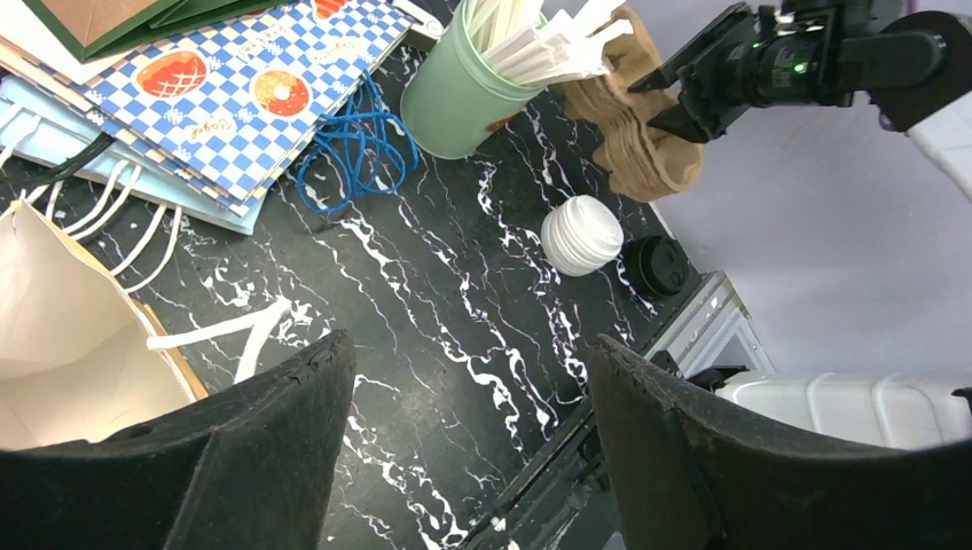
> What is the lateral distance, with direction, from the gripper tips to the bag @ (95, 377)?
a) 28 cm to the right
b) 28 cm to the left
b
> Robot, how far are your fingertips from the mint-green container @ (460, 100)?
a) 54 cm
b) 76 cm
c) 38 cm
c
> Robot, how far forward along the gripper's pointing direction is the bag @ (95, 377) from your fingertips?
a) 9 cm
b) 18 cm
c) 33 cm
a
